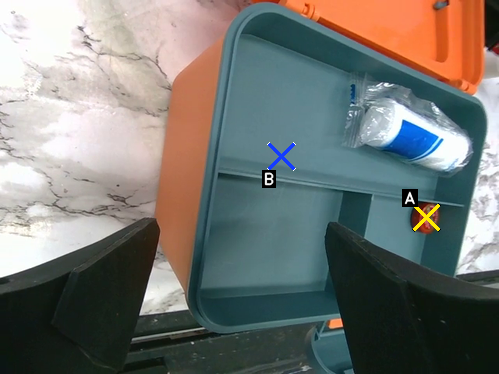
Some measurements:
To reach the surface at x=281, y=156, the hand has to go right.
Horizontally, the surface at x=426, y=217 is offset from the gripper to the right.
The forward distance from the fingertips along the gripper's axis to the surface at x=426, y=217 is 5.6 cm.
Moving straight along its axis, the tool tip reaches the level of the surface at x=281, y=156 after 4.7 cm.
